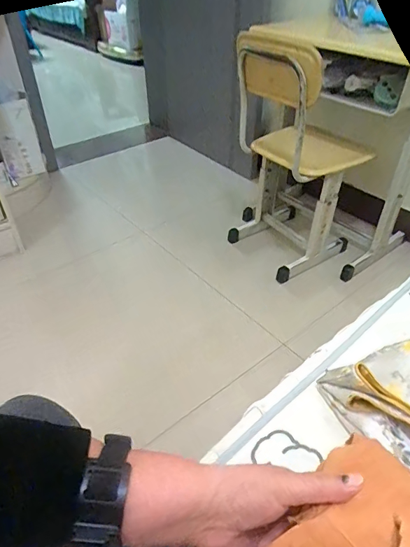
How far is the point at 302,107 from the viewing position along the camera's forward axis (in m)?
1.037

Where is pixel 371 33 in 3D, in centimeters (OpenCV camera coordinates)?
(51.3, -74.1, 122.6)

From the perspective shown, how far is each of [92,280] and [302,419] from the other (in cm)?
119.0

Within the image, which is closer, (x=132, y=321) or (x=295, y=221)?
(x=132, y=321)

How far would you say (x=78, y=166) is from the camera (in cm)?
190.6

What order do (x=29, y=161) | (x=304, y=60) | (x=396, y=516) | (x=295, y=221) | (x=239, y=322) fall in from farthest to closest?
(x=295, y=221)
(x=29, y=161)
(x=239, y=322)
(x=304, y=60)
(x=396, y=516)

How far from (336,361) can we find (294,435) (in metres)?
0.139

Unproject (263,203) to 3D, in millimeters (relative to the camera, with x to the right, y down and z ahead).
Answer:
(237, -282, 1612)

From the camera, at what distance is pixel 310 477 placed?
28.9 cm

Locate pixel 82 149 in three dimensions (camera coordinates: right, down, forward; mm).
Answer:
(-592, -598, 1914)

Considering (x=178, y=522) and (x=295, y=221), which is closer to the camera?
(x=178, y=522)

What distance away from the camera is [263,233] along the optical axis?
159.7 centimetres

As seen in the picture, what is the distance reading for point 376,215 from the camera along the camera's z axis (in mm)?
1392

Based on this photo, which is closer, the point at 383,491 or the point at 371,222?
the point at 383,491

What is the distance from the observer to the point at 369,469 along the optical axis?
0.309 metres

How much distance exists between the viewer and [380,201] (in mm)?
1362

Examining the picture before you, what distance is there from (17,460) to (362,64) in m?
1.342

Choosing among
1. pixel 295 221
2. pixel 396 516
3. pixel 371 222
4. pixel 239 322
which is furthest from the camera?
pixel 295 221

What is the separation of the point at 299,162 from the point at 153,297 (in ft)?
2.774

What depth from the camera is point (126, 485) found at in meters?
0.283

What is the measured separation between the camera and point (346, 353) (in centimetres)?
60.2

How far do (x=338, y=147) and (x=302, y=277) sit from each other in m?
0.562

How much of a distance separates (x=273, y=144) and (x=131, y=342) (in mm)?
996
